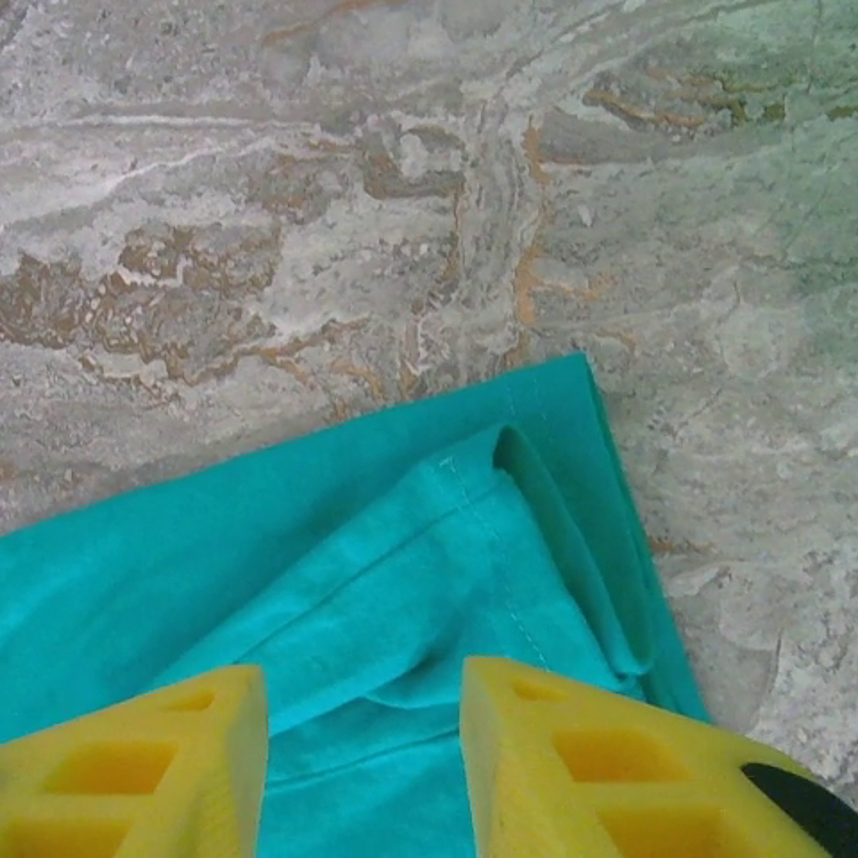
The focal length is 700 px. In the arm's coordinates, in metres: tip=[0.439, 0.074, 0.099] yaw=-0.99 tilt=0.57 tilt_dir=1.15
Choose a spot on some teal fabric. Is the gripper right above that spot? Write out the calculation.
Teal fabric: at (386, 546)
Where the gripper would land: (458, 598)
Error right in the image ≈ -0.015 m
Error up in the image ≈ 0.012 m
Image right, in the arm's axes = (cos(yaw), sin(yaw)) = (cos(-0.99), sin(-0.99)) = (0.549, -0.836)
Image up, in the arm's axes = (-sin(yaw), cos(yaw)) = (0.836, 0.549)
Move = error right × image right + error up × image up = -0.015 × (0.549, -0.836) + 0.012 × (0.836, 0.549) = (0.002, 0.019) m
New position = tip + move = (0.439, 0.074) + (0.002, 0.019) = (0.441, 0.093) m
Length of the move = √(0.002² + 0.019²) = 0.019 m
Lined up (within 0.02 m)? 0.019 < 0.02, so yes
